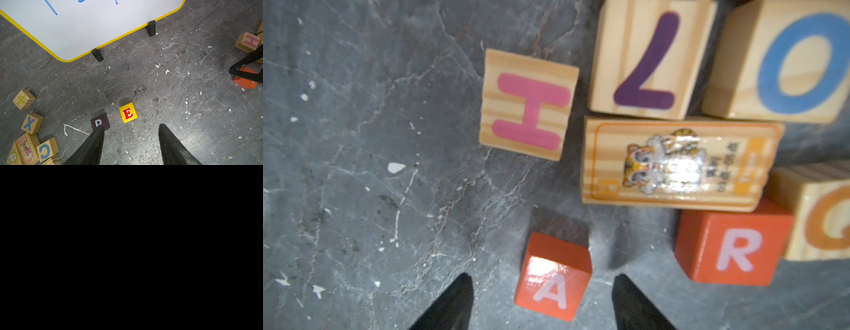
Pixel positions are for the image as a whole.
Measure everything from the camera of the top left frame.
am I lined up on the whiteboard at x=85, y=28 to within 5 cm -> No.
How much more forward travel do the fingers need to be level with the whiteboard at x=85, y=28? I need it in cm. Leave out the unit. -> 12.8
